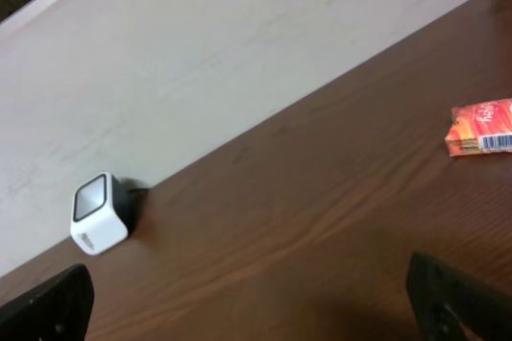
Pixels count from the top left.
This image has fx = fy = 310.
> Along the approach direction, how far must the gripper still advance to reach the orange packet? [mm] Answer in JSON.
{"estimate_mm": 198}
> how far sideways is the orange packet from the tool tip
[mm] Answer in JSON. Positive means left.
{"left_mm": -234}
